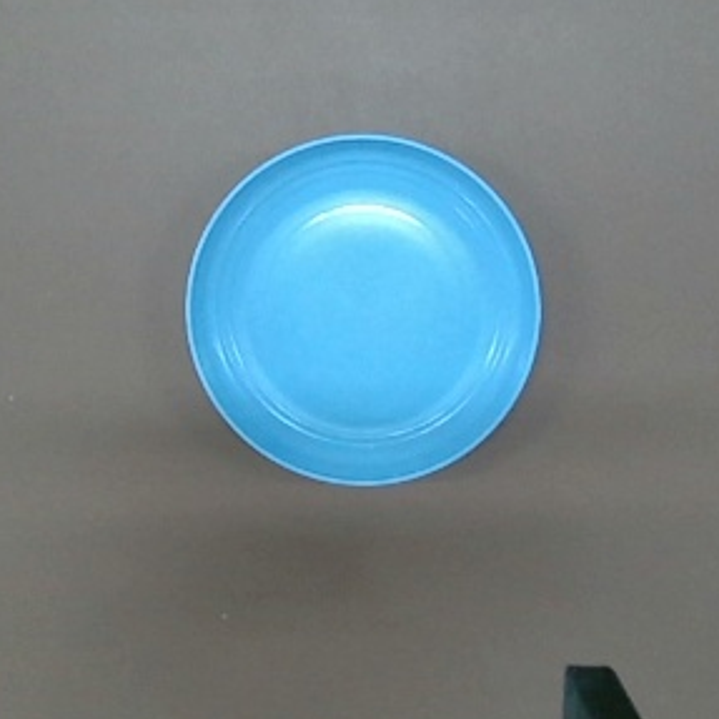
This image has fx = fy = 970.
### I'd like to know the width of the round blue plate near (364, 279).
7.8 inches

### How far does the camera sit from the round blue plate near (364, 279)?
22.1 inches

